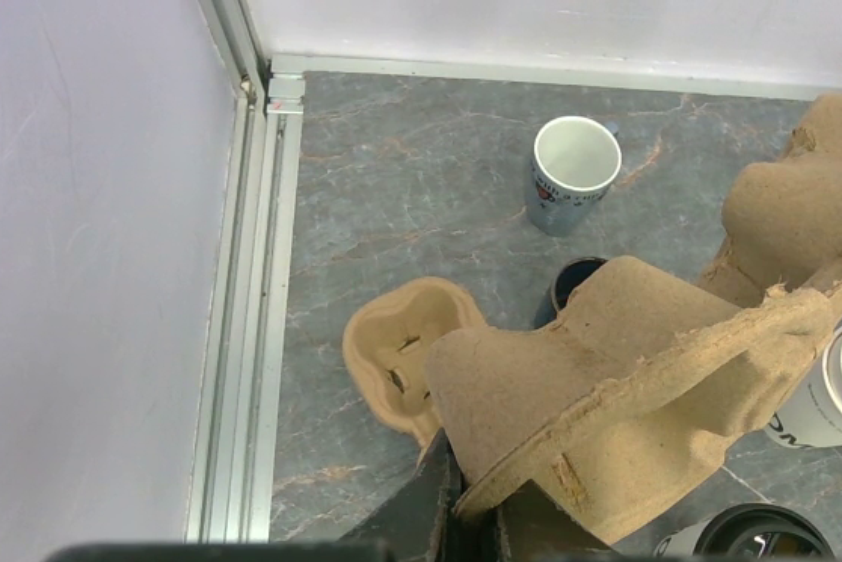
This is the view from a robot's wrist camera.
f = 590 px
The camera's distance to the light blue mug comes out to 47.9 centimeters.
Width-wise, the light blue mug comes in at 6.2 centimeters.
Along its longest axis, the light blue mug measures 9.7 centimeters.
